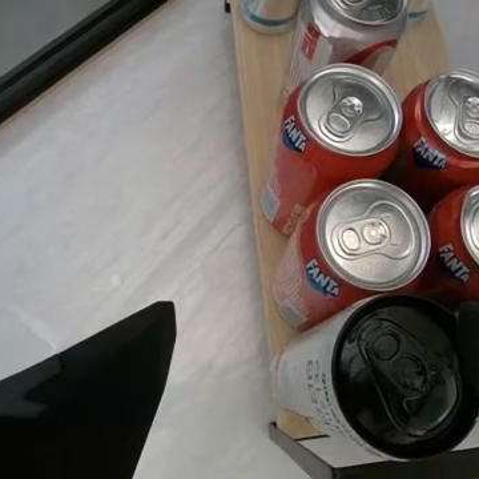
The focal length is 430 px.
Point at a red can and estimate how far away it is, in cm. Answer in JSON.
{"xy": [338, 145], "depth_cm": 21.0}
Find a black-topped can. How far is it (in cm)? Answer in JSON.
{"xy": [367, 374], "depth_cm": 14.5}
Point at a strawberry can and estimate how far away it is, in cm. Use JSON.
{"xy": [355, 253], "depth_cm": 19.3}
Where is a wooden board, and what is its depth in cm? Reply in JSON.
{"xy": [421, 59], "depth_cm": 39.2}
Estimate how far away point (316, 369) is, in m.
0.16
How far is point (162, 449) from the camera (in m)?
0.30
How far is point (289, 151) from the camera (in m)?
0.23
